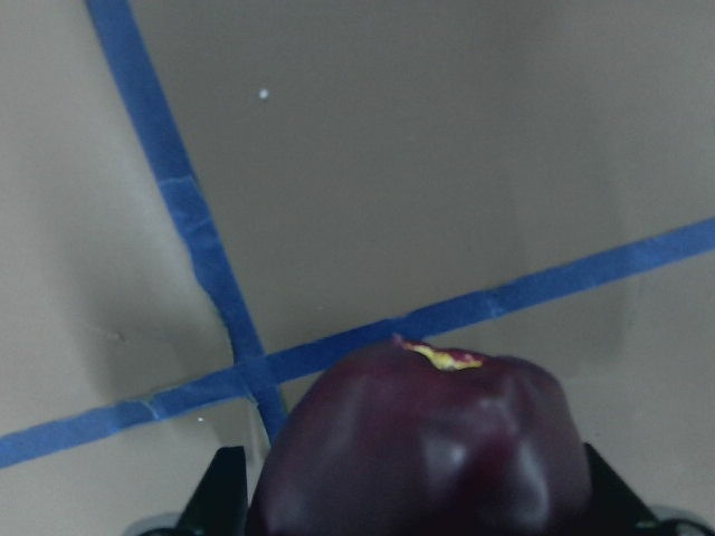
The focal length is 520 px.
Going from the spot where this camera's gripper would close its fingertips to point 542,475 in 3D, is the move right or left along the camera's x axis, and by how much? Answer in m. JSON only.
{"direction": "right", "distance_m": 0.030}

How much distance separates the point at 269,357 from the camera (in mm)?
148

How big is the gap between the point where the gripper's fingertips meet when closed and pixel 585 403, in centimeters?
6.1

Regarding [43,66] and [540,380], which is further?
[540,380]

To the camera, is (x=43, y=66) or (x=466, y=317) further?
(x=466, y=317)

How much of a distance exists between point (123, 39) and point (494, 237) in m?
0.105

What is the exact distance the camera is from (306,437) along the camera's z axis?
0.127 m

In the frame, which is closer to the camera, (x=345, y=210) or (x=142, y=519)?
(x=345, y=210)

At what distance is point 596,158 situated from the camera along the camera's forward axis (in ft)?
0.458

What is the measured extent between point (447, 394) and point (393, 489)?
2.5cm

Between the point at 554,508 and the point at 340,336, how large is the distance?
0.068 m

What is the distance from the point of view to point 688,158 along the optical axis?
142mm

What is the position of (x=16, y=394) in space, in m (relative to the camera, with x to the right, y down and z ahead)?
(-0.095, 0.034, 0.143)

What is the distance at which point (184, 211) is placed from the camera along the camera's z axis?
0.437 ft

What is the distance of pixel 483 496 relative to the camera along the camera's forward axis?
0.377 ft

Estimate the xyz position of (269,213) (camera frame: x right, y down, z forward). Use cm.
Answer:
(-2.4, -1.5, 13.5)

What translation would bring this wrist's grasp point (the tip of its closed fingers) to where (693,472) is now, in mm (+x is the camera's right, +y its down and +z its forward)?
(101, 12, 16)

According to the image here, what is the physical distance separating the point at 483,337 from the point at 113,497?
0.396ft

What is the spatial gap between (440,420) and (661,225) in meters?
0.087

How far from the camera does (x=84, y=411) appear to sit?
146mm

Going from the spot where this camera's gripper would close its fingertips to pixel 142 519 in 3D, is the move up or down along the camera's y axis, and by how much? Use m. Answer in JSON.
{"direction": "down", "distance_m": 0.019}

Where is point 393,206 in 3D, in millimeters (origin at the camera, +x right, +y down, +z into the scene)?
(9, -17, 138)

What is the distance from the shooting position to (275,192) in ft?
0.439

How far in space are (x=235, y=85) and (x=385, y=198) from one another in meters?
0.047

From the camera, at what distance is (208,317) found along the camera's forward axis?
14.2 centimetres
